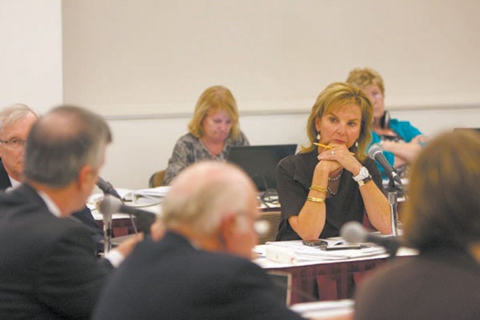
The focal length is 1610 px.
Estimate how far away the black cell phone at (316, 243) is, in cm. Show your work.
Opposite edges: (302, 243), (327, 242)
Actual span across the line of sight ≈ 10.5 cm
Apparent span = √((327 - 302)² + (243 - 242)²) = 25 px
Depth = focal length × actual span / apparent span = 1610 × 10.5 / 25 = 676.2 cm
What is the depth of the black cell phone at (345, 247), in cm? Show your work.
Opposite edges: (321, 248), (364, 246)
Actual span across the line of sight ≈ 17.4 cm
Apparent span = √((364 - 321)² + (248 - 246)²) = 43 px
Depth = focal length × actual span / apparent span = 1610 × 17.4 / 43 = 651.5 cm
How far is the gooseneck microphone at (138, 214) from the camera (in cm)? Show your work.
Opposite edges: (98, 201), (153, 224)
Actual span across the line of sight ≈ 18.2 cm
Apparent span = √((153 - 98)² + (224 - 201)²) = 60 px
Depth = focal length × actual span / apparent span = 1610 × 18.2 / 60 = 488.4 cm
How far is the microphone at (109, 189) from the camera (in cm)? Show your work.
Opposite edges: (100, 176), (119, 199)
Actual span across the line of sight ≈ 11.9 cm
Apparent span = √((119 - 100)² + (199 - 176)²) = 30 px
Depth = focal length × actual span / apparent span = 1610 × 11.9 / 30 = 638.6 cm
